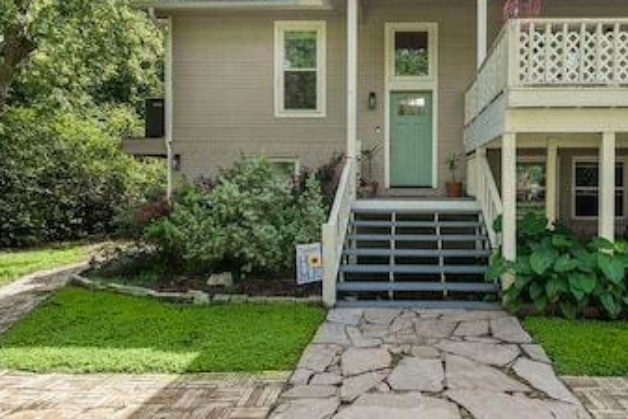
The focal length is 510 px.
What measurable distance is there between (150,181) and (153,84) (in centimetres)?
800

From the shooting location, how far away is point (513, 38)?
227 inches

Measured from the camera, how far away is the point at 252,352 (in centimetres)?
498

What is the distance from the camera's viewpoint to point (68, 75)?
14109 mm

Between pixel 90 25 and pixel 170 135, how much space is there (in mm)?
2600

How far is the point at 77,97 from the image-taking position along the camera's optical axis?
1788 cm

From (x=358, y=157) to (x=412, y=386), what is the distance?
5.84 metres

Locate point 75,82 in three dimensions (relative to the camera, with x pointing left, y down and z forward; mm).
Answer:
(6475, -3581, 15645)

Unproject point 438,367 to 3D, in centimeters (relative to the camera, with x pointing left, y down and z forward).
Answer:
(-111, 137, 440)

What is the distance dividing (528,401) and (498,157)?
268 inches

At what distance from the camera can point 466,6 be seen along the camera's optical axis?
920 cm

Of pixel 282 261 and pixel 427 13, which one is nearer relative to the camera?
pixel 282 261

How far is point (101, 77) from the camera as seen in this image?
50.8 feet

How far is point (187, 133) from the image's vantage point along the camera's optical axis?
10555mm

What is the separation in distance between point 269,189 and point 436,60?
163 inches

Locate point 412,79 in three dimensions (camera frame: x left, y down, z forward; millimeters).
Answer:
(-1910, -2479, 9493)

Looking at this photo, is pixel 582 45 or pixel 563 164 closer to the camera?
pixel 582 45

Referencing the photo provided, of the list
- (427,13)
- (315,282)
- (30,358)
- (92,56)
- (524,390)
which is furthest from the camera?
(92,56)

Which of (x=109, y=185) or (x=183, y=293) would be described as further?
(x=109, y=185)

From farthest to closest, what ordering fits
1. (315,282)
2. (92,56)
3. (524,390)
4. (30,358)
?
1. (92,56)
2. (315,282)
3. (30,358)
4. (524,390)

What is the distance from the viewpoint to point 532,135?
691 centimetres

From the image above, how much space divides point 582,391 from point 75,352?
179 inches

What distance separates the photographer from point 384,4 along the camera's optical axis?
370 inches
